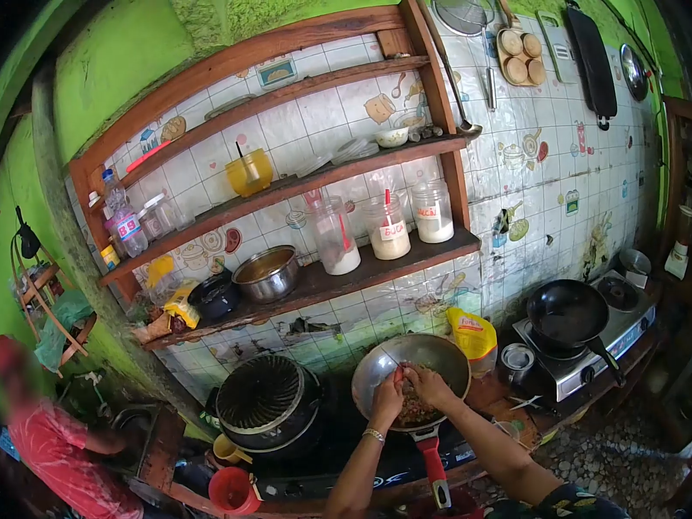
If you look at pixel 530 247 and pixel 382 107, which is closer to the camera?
pixel 382 107

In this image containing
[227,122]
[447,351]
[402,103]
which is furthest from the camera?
[447,351]

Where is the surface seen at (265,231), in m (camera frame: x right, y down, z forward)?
(-0.213, -0.075, 0.676)

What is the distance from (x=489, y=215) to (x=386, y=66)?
52.2 cm

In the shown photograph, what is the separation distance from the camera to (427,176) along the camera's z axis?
0.650 meters

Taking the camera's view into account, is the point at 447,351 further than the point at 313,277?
Yes

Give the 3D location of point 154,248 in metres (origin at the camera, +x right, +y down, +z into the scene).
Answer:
(-0.461, -0.030, 0.518)

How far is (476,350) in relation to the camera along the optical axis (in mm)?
769

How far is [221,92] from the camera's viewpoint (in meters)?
0.506

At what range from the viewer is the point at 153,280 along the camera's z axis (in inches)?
21.98

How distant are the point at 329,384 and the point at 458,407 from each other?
355 millimetres

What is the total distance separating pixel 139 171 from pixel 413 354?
3.025 ft

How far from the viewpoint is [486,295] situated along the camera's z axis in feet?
2.779

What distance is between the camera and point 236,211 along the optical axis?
486 millimetres

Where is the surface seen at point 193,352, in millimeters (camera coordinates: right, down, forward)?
(-576, 343, 834)

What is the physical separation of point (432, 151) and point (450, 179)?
0.168 m

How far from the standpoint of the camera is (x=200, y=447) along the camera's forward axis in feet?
3.196

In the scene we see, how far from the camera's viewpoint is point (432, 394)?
0.443m

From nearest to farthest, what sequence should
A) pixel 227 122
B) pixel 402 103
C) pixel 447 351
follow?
pixel 227 122, pixel 402 103, pixel 447 351

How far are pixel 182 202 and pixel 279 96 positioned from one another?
0.377 metres

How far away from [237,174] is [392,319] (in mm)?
633

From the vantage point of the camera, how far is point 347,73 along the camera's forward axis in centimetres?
45.5

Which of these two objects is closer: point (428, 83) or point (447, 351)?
point (428, 83)
